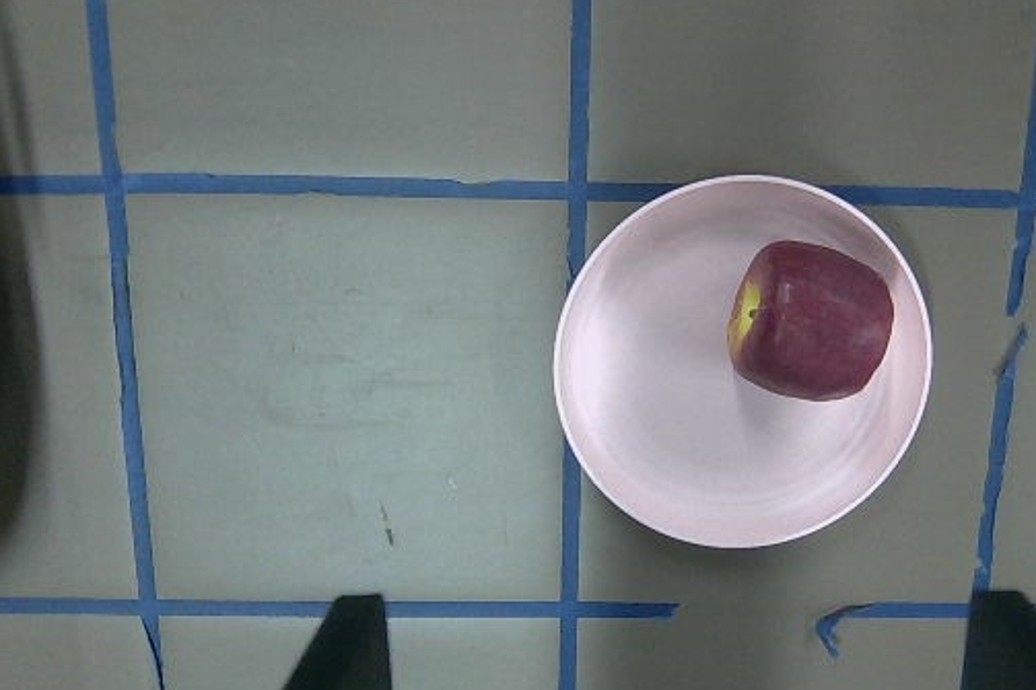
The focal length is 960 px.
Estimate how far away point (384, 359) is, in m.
0.520
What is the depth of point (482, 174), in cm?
50.0
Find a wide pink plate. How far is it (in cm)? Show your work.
Pixel: (719, 462)
Edge pixels: (555, 361), (929, 361)
Apparent size = 929 − 555 = 374 px
Real size ≈ 19.5 cm
Distance = focal length × real size ÷ apparent size = 960 × 19.5 ÷ 374 = 50.1 cm
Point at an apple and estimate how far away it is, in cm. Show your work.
Pixel: (810, 314)
Edge pixels: (733, 303), (889, 342)
Apparent size = √((889 − 733)² + (342 − 303)²) = 161 px
Real size ≈ 7.9 cm
Distance = focal length × real size ÷ apparent size = 960 × 7.9 ÷ 161 = 47.1 cm
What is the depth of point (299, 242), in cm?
50.4
